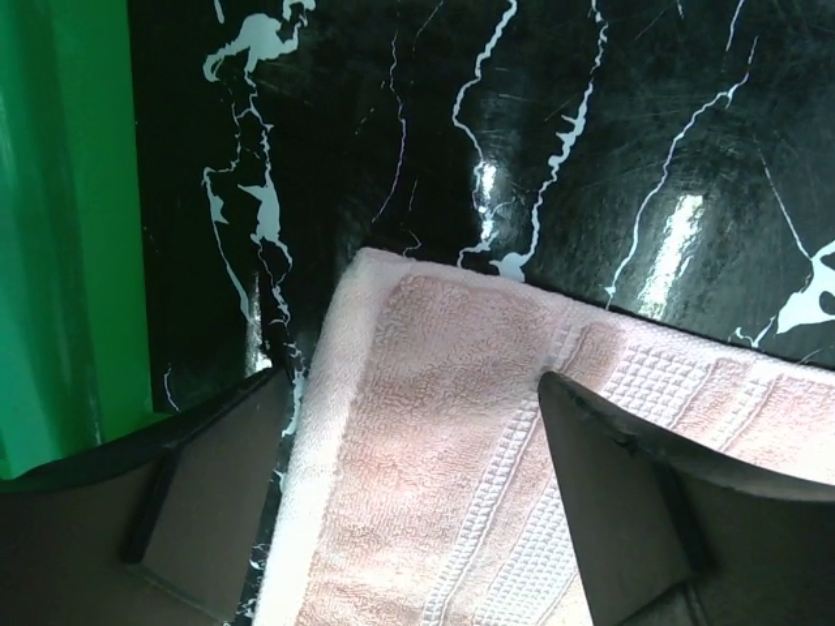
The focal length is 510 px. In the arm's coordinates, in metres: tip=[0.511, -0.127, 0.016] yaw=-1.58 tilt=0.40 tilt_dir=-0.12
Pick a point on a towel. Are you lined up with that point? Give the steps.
Towel: pixel (422, 518)
Where the gripper would land: (412, 377)
Error right in the image ≈ 0.005 m
Error up in the image ≈ -0.061 m
Image right, in the arm's axes = (cos(yaw), sin(yaw)) = (cos(-1.58), sin(-1.58)) = (-0.009, -1.000)
Image up, in the arm's axes = (-sin(yaw), cos(yaw)) = (1.000, -0.009)
Move = error right · image right + error up · image up = 0.005 · (-0.009, -1.000) + (-0.061) · (1.000, -0.009) = (-0.061, -0.004) m
Goal = tip + move = (0.511, -0.127) + (-0.061, -0.004) = (0.450, -0.131) m
Length of the move = √((-0.061)² + (-0.004)²) = 0.061 m
Lined up (within 0.02 m)? 0.061 ≥ 0.02, so no
